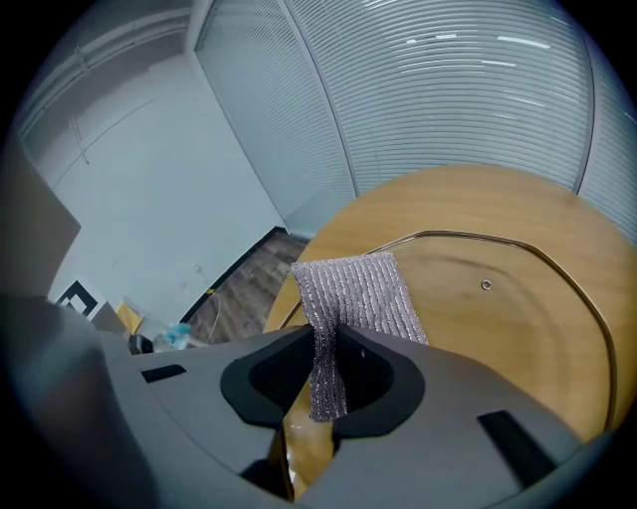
[request] Depth reading at the silvery scrubbing cloth near column 357, row 293 in metres? A rough figure will do.
[reply] 0.11 metres
[request] how far away is the surface at column 322, row 299 from the camera in this shot
Measure in metres. A rough figure will do.
[reply] 0.11 metres
[request] The surface at column 218, row 259 and the surface at column 452, row 258: which is further from the camera?
[reply] The surface at column 218, row 259
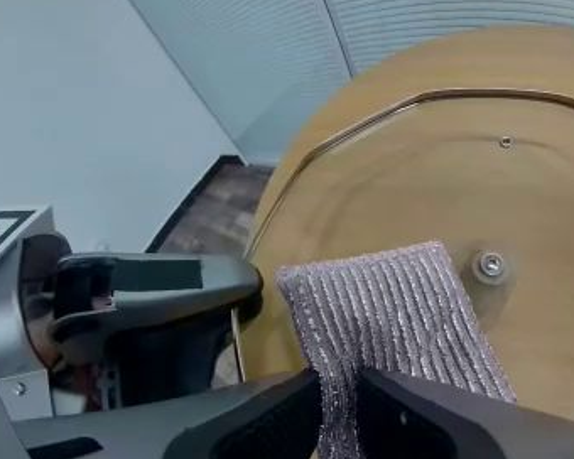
[request] Depth reading at the surface at column 362, row 201 in metres? A rough figure will do.
[reply] 0.24 metres
[request] how far away is the surface at column 242, row 81 from the camera in this shot
Measure in metres. A rough figure will do.
[reply] 1.21 metres
[request] The surface at column 130, row 277 and the surface at column 500, row 169: which is further from the camera?
[reply] The surface at column 500, row 169
